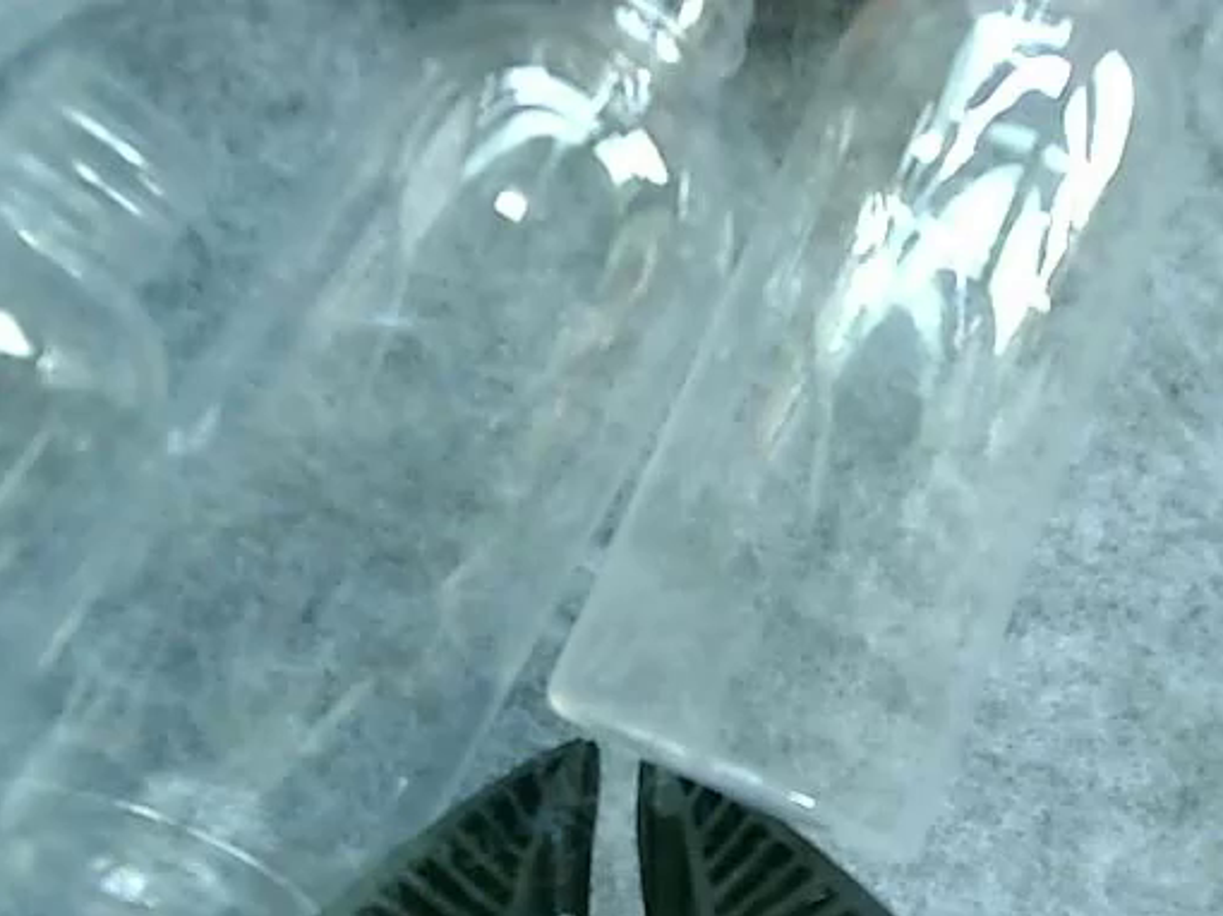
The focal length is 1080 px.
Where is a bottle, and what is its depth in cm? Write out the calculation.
Pixel: (792, 622)
Edges: (721, 307), (1067, 455)
Size in the image = sqrt((1067 - 721)^2 + (455 - 307)^2) = 376 px
Physical size: about 5.0 cm
Depth = focal length * physical size / size in the image = 1080 * 5.0 / 376 = 14.4 cm
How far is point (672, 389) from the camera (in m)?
0.134
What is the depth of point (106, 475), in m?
0.123
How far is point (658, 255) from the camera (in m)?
0.135
